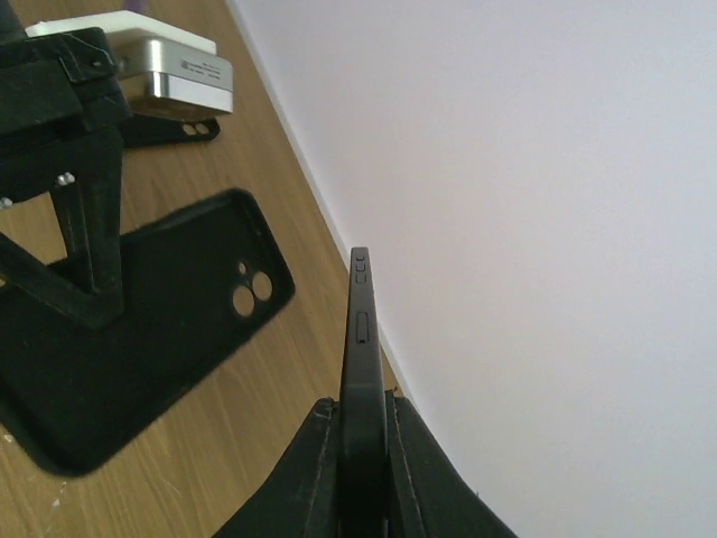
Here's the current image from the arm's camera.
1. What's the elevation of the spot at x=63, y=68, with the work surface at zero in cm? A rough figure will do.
25 cm
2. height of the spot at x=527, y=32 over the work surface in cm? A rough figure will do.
31 cm
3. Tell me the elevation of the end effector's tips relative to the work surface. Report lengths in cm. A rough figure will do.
29 cm
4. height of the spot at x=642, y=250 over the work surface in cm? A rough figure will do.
31 cm
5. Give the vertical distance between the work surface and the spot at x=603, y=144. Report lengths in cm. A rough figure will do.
32 cm
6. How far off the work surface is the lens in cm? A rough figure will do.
36 cm
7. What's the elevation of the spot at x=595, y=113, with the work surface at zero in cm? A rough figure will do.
33 cm
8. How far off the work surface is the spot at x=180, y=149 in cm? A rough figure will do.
0 cm
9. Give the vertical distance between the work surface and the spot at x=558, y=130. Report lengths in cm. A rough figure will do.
30 cm
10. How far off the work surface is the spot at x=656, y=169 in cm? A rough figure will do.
35 cm
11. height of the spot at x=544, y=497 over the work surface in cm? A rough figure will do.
11 cm
